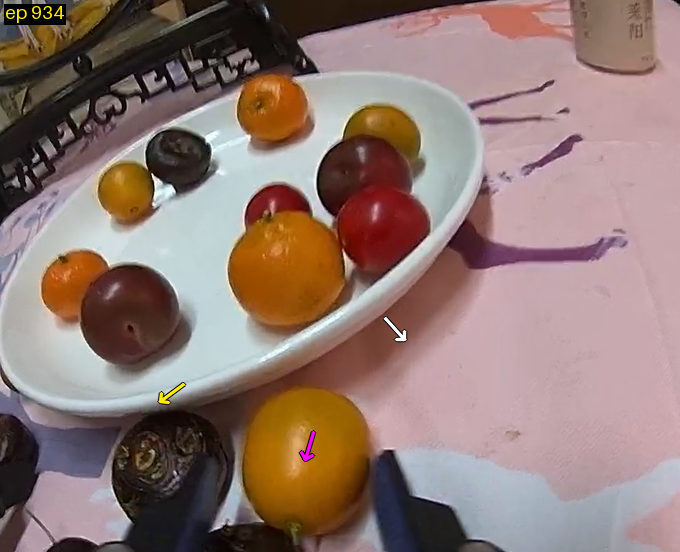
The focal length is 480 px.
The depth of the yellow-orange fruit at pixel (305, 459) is 11.0 cm.
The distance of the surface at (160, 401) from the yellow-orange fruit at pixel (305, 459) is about 4.7 cm.
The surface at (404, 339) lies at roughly 16.5 cm from the camera.
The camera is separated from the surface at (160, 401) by 12.6 cm.
